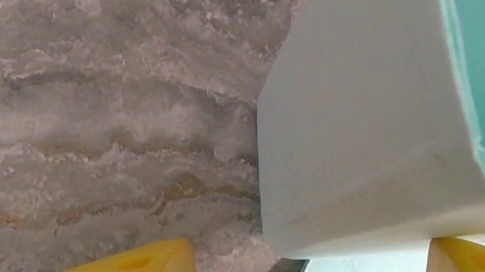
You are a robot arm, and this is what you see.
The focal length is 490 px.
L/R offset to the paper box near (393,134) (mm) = 12 to the right
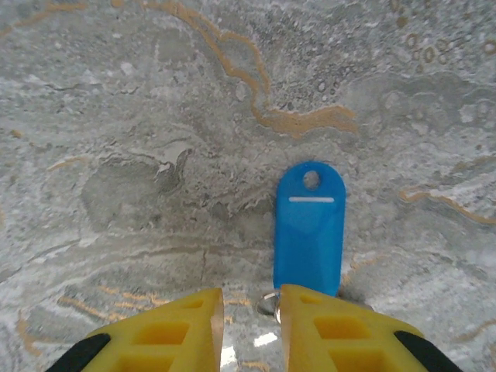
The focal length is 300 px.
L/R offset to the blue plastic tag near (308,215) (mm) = 18 to the right
